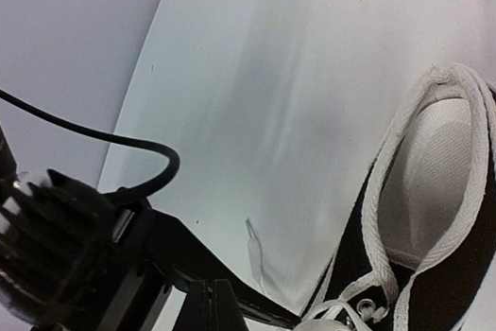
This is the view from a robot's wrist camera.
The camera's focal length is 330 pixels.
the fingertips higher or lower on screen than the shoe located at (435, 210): lower
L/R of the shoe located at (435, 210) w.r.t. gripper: right
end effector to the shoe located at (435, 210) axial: 3 cm
